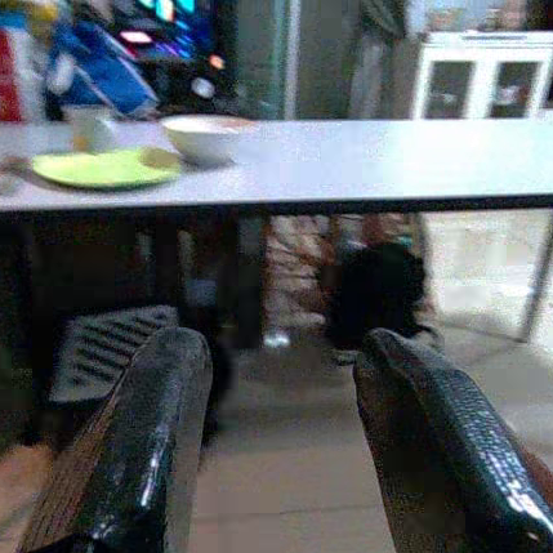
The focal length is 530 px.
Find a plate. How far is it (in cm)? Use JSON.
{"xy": [130, 168], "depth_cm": 80.0}
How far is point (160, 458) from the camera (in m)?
0.06
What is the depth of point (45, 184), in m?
0.74
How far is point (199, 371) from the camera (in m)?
0.09
